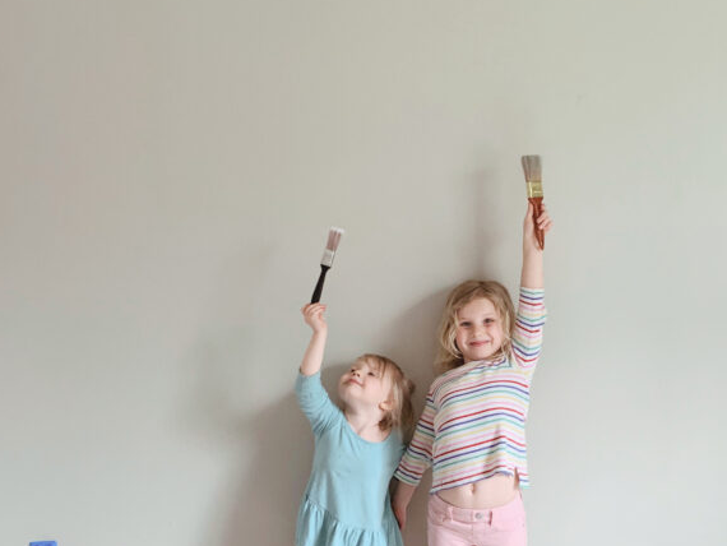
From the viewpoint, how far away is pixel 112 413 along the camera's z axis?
2074mm

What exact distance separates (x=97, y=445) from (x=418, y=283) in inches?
34.1

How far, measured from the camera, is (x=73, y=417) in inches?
82.3

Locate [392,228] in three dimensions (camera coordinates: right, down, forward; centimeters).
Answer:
(7, -10, 194)

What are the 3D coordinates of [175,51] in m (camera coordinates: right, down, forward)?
(-0.42, -0.50, 1.97)

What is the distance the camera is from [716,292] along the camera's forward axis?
1.87 meters

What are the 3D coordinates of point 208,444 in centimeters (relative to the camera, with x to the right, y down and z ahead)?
(-37, 41, 206)

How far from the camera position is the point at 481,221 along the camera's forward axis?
1.92 meters

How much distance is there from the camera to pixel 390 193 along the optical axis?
1938mm

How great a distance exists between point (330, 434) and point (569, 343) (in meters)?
0.58

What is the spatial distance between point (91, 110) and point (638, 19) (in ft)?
4.08

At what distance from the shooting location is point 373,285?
1.96 meters

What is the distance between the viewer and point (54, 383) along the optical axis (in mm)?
2087

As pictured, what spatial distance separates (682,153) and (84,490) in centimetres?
161

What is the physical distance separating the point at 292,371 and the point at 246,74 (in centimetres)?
69

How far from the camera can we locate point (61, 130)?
2.03 meters

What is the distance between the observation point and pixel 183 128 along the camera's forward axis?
6.51ft

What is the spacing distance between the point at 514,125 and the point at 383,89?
304mm
